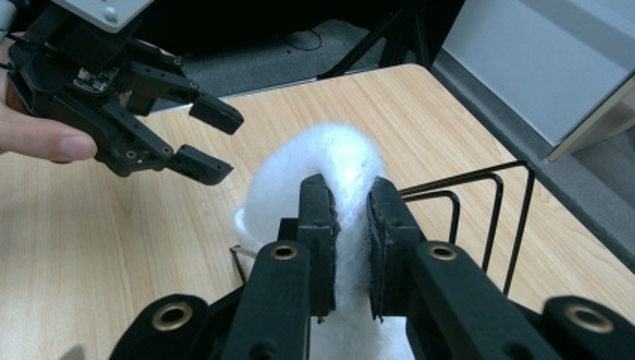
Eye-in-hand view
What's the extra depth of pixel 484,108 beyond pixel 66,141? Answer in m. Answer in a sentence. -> Depth-wise, pixel 484,108 exceeds pixel 66,141 by 1.294 m.
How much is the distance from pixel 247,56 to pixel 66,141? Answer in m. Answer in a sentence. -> The segment joining pixel 247,56 and pixel 66,141 has a length of 1.467 m.
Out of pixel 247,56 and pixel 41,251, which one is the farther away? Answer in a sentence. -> Comparing pixel 247,56 with pixel 41,251, the object at greater depth is pixel 247,56.
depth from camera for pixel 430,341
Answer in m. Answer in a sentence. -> The distance between the lens and pixel 430,341 is 0.065 m.
